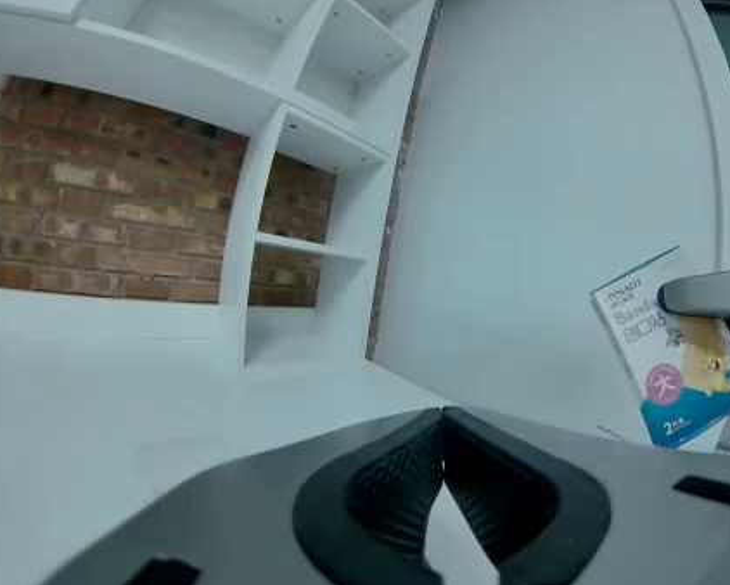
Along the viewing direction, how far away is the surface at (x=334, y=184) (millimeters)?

Roughly 856 millimeters.

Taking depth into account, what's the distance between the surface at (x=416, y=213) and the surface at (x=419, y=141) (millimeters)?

Roughly 325 millimeters.

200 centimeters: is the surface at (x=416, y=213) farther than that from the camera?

No.

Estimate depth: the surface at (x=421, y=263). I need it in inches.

Roughly 36.6 inches.

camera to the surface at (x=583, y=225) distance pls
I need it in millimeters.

Roughly 502 millimeters.

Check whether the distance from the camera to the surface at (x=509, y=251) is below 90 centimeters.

Yes.

